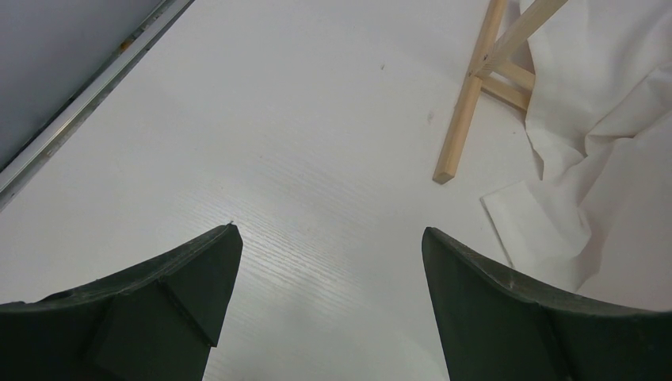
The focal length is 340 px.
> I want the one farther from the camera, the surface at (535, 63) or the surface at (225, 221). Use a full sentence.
Of the surface at (535, 63) and the surface at (225, 221), the one sitting further away is the surface at (535, 63).
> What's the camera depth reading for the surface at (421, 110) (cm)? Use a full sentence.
The camera is separated from the surface at (421, 110) by 36.6 cm.
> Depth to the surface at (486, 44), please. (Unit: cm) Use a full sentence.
From the look of it, the surface at (486, 44) is 39.3 cm from the camera.
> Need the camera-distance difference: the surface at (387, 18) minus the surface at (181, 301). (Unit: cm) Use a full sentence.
Compared with the surface at (181, 301), the surface at (387, 18) is farther from the lens by 29.5 cm.
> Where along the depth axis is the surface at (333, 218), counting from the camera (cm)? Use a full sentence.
Along the camera's viewing axis, the surface at (333, 218) is 30.9 cm out.
